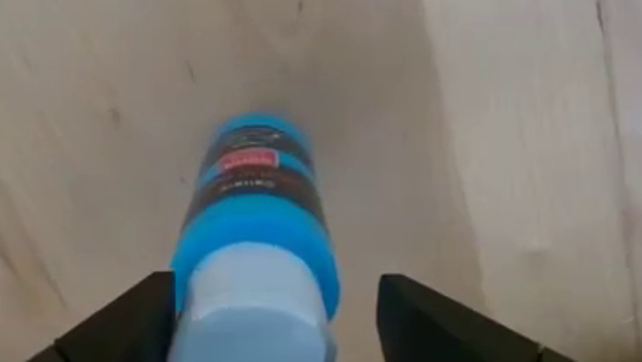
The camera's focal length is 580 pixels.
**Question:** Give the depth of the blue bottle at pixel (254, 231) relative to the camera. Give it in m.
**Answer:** It's about 0.106 m away.

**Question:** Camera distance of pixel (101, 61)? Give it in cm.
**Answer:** Somewhere near 16.7 cm.

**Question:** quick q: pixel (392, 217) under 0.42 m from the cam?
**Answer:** Yes

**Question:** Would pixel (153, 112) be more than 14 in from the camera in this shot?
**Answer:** No

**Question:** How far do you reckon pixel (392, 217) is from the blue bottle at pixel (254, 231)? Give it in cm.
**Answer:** They're about 9.4 cm apart.

